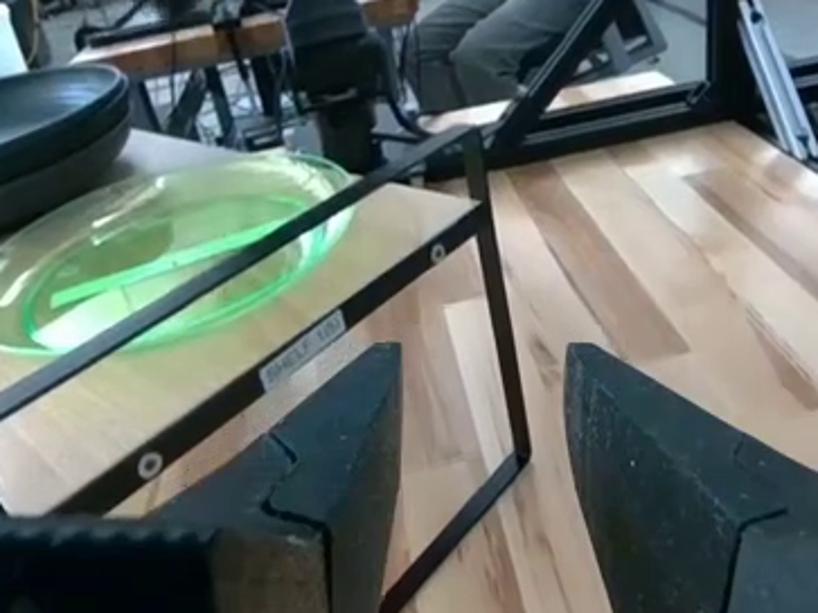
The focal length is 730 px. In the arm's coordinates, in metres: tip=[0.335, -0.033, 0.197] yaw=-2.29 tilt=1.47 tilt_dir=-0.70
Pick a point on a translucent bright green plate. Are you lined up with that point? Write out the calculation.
Translucent bright green plate: at (143, 233)
Spot straight below the gripper: below the image
Error right in the image ≈ -0.149 m
Error up in the image ≈ 0.208 m
Image right, in the arm's axes = (cos(yaw), sin(yaw)) = (cos(-2.29), sin(-2.29)) = (-0.659, -0.752)
Image up, in the arm's axes = (-sin(yaw), cos(yaw)) = (0.752, -0.659)
Move = error right · image right + error up · image up = -0.149 · (-0.659, -0.752) + 0.208 · (0.752, -0.659) = (0.255, -0.025) m
New position = tip + move = (0.335, -0.033) + (0.255, -0.025) = (0.590, -0.058) m
Distance to move = √(0.255² + (-0.025)²) = 0.256 m
Lined up (within 0.02 m)? 0.256 ≥ 0.02, so no
